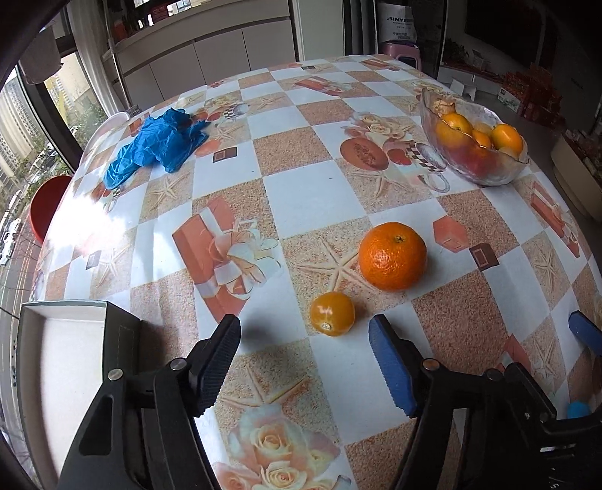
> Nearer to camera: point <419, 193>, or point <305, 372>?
point <305, 372>
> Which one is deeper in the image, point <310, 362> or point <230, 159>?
point <230, 159>
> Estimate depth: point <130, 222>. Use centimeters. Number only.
17.9
